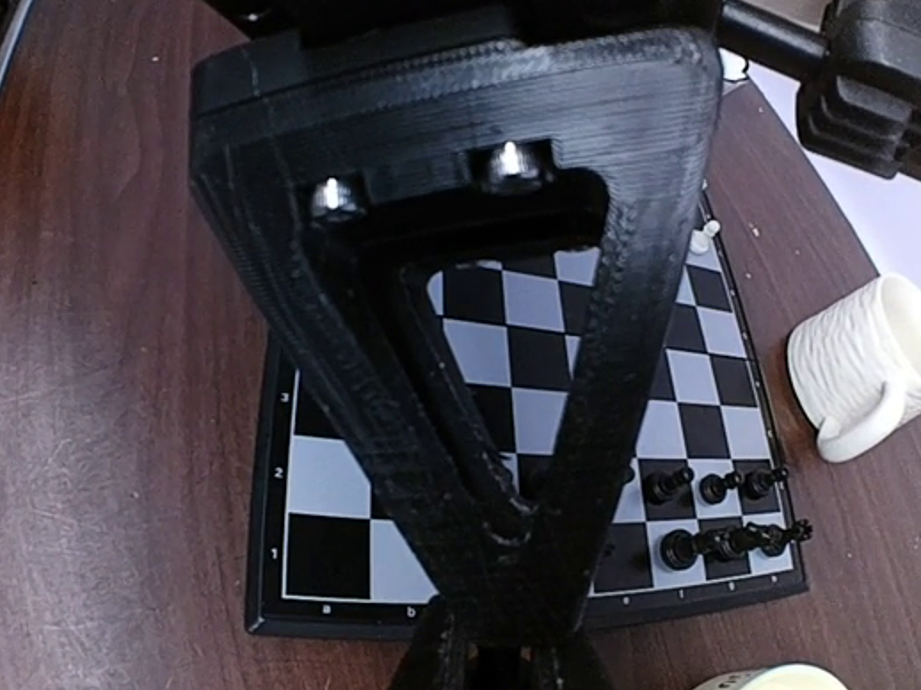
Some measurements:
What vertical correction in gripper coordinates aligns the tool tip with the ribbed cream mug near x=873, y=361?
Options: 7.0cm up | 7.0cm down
7.0cm down
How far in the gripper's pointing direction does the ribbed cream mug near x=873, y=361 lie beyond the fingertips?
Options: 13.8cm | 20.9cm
20.9cm
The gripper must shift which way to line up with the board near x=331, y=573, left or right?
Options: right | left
left
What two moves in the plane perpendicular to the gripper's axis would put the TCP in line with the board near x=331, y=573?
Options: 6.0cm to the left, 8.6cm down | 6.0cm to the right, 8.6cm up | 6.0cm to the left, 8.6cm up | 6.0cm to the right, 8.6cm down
6.0cm to the left, 8.6cm down
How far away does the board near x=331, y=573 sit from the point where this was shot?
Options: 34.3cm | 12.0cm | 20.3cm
20.3cm
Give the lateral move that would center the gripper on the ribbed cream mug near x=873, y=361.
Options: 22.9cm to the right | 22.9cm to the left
22.9cm to the right
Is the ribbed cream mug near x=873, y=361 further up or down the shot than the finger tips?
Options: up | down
up
